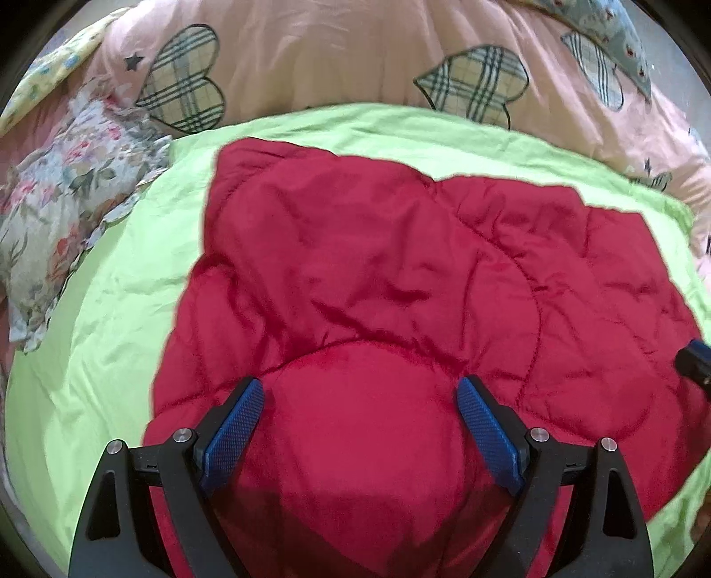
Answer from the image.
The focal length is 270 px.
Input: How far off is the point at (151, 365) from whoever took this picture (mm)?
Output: 200 millimeters
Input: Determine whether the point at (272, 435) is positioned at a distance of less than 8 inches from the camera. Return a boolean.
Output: true
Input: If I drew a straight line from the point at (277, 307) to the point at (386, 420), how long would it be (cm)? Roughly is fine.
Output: 7 centimeters
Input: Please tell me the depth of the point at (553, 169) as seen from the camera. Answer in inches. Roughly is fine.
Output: 14 inches
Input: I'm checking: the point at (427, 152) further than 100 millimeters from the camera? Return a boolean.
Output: true
